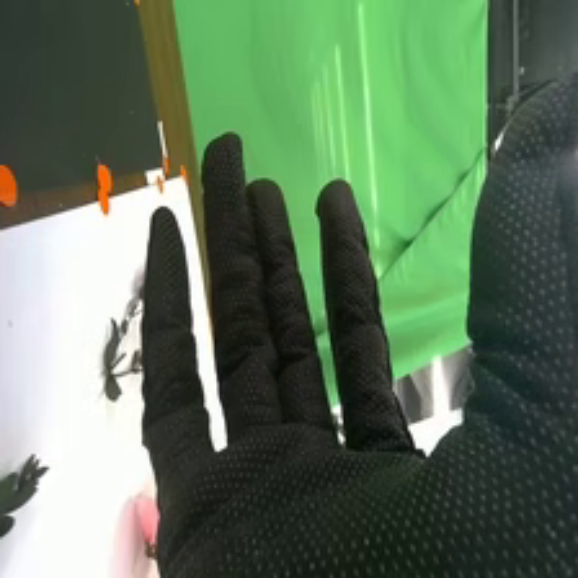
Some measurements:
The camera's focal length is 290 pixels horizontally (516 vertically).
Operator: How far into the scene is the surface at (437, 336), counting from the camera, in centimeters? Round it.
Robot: 152 cm
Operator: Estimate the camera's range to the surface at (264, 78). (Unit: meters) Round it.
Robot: 1.21 m
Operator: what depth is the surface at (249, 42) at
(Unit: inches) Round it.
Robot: 46 in
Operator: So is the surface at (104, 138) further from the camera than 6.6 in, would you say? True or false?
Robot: true
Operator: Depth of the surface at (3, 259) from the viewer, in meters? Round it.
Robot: 0.16 m
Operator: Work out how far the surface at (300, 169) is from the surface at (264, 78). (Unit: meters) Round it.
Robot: 0.26 m
